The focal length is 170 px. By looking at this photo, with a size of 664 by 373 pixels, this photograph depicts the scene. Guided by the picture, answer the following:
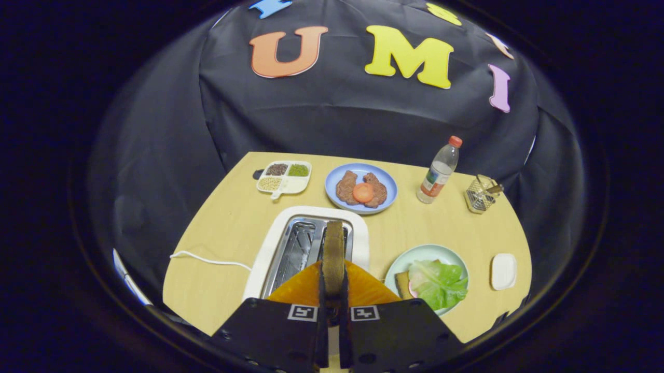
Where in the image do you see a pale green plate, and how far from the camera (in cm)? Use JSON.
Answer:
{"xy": [409, 259], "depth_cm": 29.9}

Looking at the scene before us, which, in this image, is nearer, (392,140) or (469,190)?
(469,190)

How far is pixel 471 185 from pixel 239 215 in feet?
2.397

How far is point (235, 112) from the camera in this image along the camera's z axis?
55.2 centimetres

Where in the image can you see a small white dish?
(503,270)

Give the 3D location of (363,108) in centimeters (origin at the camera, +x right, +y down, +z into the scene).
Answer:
(10.4, -36.1, 56.6)

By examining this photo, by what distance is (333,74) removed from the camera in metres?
0.471

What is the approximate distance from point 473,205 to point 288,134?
772mm

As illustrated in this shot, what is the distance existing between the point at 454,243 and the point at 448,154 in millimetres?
263

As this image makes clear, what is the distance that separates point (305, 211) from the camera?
21.3 cm

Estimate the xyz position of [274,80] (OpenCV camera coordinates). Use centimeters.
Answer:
(-24.1, -48.6, 47.1)

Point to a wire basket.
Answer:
(479, 195)

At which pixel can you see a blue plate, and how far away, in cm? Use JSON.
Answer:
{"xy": [332, 189], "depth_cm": 45.6}

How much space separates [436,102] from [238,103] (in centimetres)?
82.0

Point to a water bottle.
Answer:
(440, 171)

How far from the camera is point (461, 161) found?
667 mm

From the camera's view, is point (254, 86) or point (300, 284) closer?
point (300, 284)

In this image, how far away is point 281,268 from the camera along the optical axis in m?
0.164

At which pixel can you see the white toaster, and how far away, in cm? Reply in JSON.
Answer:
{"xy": [270, 243], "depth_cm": 17.6}

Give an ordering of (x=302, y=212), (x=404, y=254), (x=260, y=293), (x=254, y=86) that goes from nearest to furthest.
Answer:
(x=260, y=293), (x=302, y=212), (x=404, y=254), (x=254, y=86)

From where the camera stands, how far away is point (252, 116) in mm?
577

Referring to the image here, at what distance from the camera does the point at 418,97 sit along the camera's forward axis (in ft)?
1.637

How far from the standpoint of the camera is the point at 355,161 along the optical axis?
0.584 m
